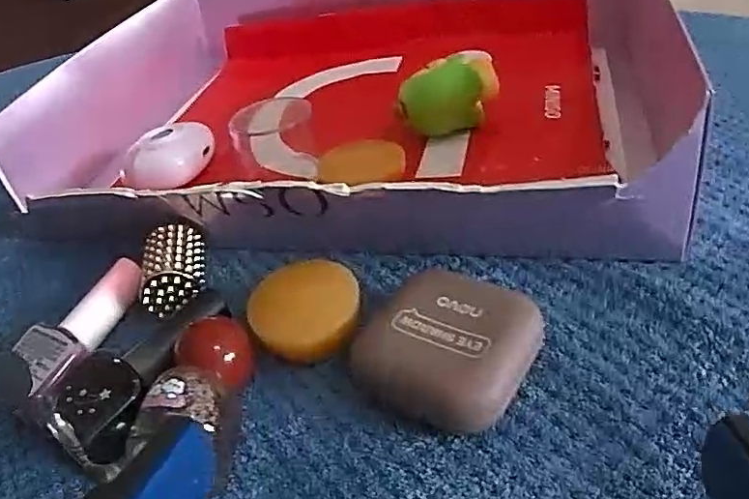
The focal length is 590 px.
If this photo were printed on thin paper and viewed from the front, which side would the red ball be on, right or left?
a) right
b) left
b)

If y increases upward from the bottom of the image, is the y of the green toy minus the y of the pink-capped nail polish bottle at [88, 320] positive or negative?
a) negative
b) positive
b)

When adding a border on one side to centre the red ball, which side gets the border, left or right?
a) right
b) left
b)

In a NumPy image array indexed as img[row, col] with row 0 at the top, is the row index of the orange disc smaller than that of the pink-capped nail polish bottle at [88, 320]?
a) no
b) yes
b)

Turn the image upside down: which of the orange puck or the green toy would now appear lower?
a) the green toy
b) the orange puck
a)

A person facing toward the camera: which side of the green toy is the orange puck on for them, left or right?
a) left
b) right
b)

